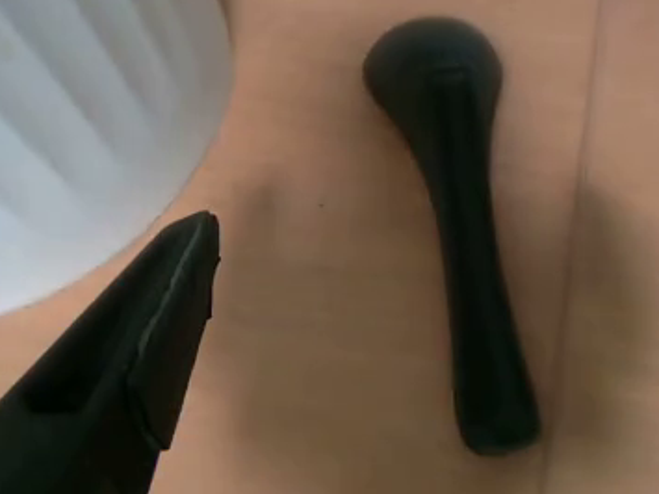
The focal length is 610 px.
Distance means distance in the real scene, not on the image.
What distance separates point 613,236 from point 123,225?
0.169m

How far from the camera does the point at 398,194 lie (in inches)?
8.80

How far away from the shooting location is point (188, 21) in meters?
0.186

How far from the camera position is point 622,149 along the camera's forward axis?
0.765 ft

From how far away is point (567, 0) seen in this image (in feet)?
0.891

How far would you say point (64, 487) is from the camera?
71mm

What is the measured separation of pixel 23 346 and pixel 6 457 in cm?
15.2

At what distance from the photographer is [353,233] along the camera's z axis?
21.9 centimetres

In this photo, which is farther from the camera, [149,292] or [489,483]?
[489,483]

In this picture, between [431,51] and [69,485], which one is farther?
[431,51]

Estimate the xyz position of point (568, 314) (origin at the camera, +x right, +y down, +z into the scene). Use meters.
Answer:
(0.084, 0.024, 0.204)

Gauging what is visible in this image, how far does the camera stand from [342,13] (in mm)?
256

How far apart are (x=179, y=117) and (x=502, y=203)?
0.117 metres

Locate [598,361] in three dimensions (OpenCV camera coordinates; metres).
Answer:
(0.091, 0.039, 0.196)

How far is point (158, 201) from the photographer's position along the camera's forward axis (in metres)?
0.200

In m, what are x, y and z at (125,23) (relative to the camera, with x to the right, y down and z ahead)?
(-0.049, -0.055, 0.155)

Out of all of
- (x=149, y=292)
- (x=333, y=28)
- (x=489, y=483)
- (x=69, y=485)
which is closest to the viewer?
(x=69, y=485)

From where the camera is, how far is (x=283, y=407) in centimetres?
19.6

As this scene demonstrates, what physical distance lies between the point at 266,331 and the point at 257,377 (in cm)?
1.6

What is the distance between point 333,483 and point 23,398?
0.408 ft

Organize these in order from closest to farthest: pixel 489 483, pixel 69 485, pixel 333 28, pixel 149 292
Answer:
pixel 69 485
pixel 149 292
pixel 489 483
pixel 333 28

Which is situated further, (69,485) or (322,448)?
(322,448)

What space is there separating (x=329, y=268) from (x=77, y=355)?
5.19 inches
